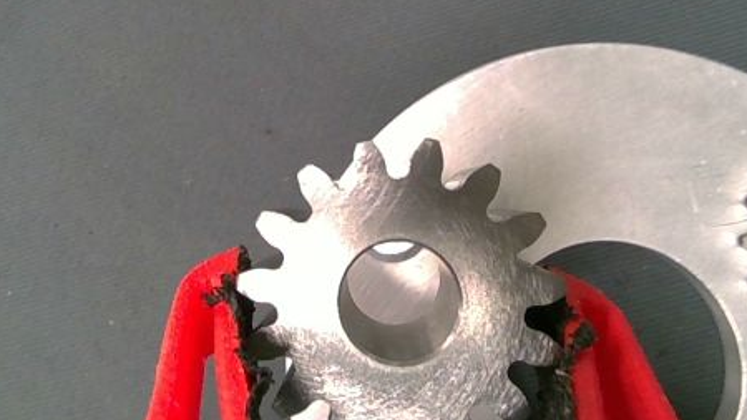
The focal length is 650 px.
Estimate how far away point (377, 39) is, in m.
0.153
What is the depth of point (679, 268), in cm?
13.4
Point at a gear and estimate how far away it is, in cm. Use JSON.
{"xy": [400, 387], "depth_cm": 7.6}
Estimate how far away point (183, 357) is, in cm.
7.5
